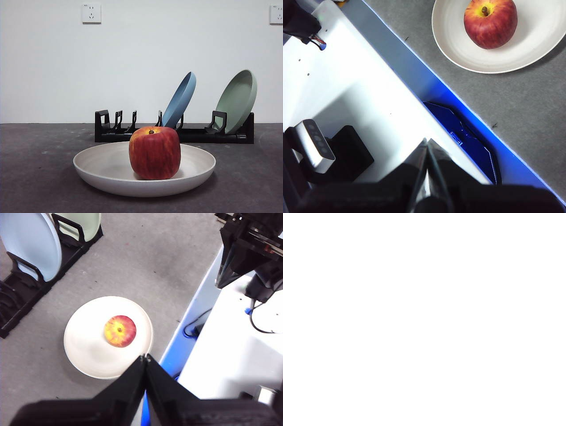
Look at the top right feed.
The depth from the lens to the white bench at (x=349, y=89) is 39.1 cm.
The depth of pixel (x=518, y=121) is 28.1 cm.
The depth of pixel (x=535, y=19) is 29.3 cm.
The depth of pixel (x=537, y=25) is 29.0 cm.
